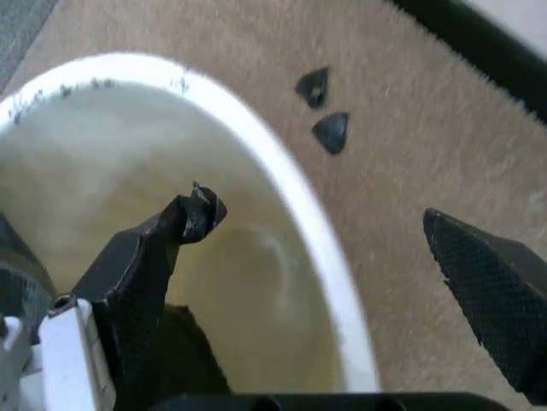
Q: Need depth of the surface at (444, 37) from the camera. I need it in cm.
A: 34.1 cm, roughly.
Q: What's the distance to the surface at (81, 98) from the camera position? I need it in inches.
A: The camera is 5.5 in from the surface at (81, 98).
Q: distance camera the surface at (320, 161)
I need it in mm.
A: About 372 mm.
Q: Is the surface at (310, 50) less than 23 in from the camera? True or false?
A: true
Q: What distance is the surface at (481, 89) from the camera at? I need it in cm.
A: Around 33.1 cm.
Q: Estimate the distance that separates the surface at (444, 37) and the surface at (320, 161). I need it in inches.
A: Roughly 7.5 in in a straight line.
